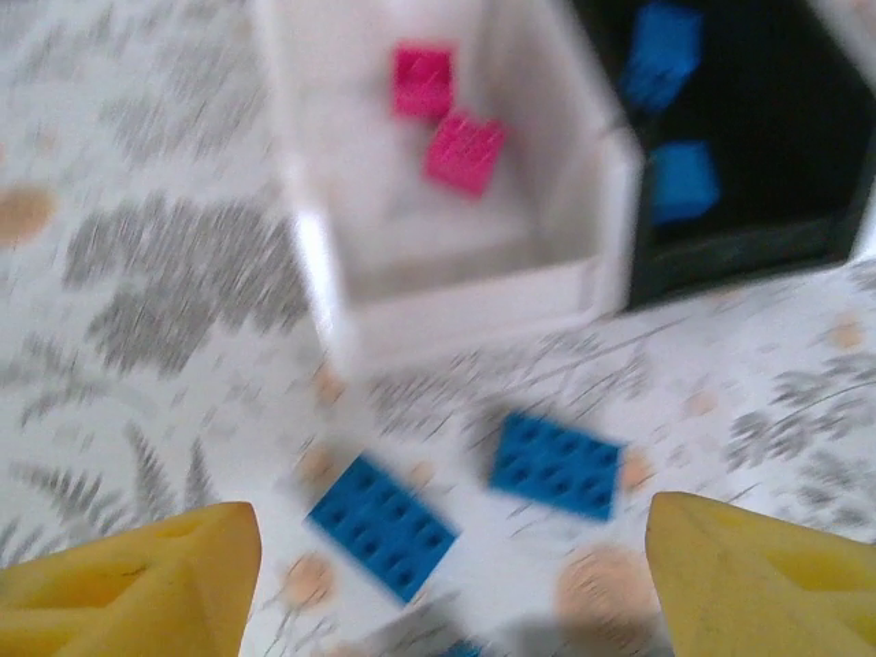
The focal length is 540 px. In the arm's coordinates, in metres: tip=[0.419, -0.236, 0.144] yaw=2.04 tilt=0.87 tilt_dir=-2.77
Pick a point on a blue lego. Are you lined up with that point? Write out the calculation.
Blue lego: pixel (370, 513)
Spot straight below the gripper: (416, 542)
Error right in the picture ≈ -0.016 m
Error up in the picture ≈ 0.010 m
Picture right, in the arm's axes = (cos(yaw), sin(yaw)) = (cos(2.04), sin(2.04)) = (-0.452, 0.892)
Picture up, in the arm's axes = (-sin(yaw), cos(yaw)) = (-0.892, -0.452)
Move = error right × picture right + error up × picture up = -0.016 × (-0.452, 0.892) + 0.010 × (-0.892, -0.452) = (-0.002, -0.019) m
New position = tip + move = (0.419, -0.236) + (-0.002, -0.019) = (0.417, -0.255) m
Distance to move = √((-0.002)² + (-0.019)²) = 0.019 m
Lined up (within 0.02 m)? 0.019 < 0.02, so yes
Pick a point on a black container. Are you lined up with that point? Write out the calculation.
Black container: pixel (776, 99)
Spot straight below the gripper: (416, 542)
Error right in the picture ≈ 0.170 m
Error up in the picture ≈ 0.196 m
Picture right, in the arm's axes = (cos(yaw), sin(yaw)) = (cos(2.04), sin(2.04)) = (-0.452, 0.892)
Picture up, in the arm's axes = (-sin(yaw), cos(yaw)) = (-0.892, -0.452)
Move = error right × picture right + error up × picture up = 0.170 × (-0.452, 0.892) + 0.196 × (-0.892, -0.452) = (-0.252, 0.063) m
New position = tip + move = (0.419, -0.236) + (-0.252, 0.063) = (0.167, -0.173) m
Distance to move = √((-0.252)² + 0.063²) = 0.260 m
Lined up (within 0.02 m)? 0.260 ≥ 0.02, so no
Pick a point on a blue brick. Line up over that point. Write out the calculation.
Blue brick: pixel (686, 195)
Spot straight below the gripper: (416, 542)
Error right in the picture ≈ 0.120 m
Error up in the picture ≈ 0.146 m
Picture right, in the arm's axes = (cos(yaw), sin(yaw)) = (cos(2.04), sin(2.04)) = (-0.452, 0.892)
Picture up, in the arm's axes = (-sin(yaw), cos(yaw)) = (-0.892, -0.452)
Move = error right × picture right + error up × picture up = 0.120 × (-0.452, 0.892) + 0.146 × (-0.892, -0.452) = (-0.184, 0.041) m
New position = tip + move = (0.419, -0.236) + (-0.184, 0.041) = (0.235, -0.195) m
Distance to move = √((-0.184)² + 0.041²) = 0.189 m
Already lined up (within 0.02 m)? 0.189 ≥ 0.02, so no
